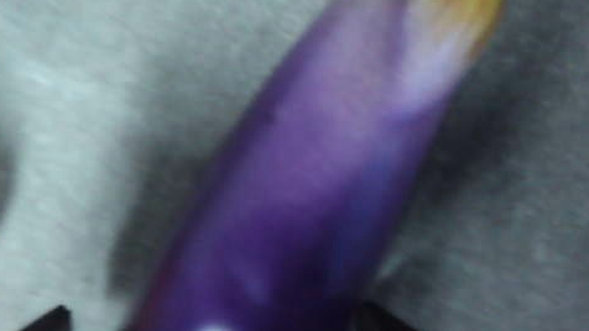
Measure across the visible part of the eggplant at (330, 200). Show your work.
Physical span: about 3.4 cm
Opposite edges: (220, 150), (392, 229)
Span in the image = sqrt((392 - 220)^2 + (229 - 150)^2) = 189 px
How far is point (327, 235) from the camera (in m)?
0.091
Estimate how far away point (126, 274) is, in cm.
13.9
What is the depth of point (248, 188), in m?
0.090
